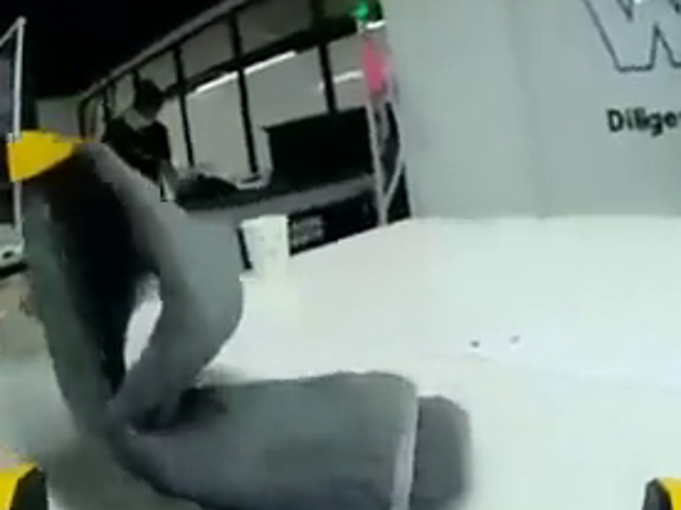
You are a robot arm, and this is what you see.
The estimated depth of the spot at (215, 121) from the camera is 464 centimetres.
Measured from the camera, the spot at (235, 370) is 44 centimetres away.
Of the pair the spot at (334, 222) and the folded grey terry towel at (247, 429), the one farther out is the spot at (334, 222).
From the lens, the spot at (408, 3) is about 259 centimetres away.
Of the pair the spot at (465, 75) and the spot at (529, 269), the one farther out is the spot at (465, 75).
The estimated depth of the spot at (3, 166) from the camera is 25 centimetres.
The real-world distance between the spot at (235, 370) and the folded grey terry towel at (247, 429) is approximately 19 centimetres.
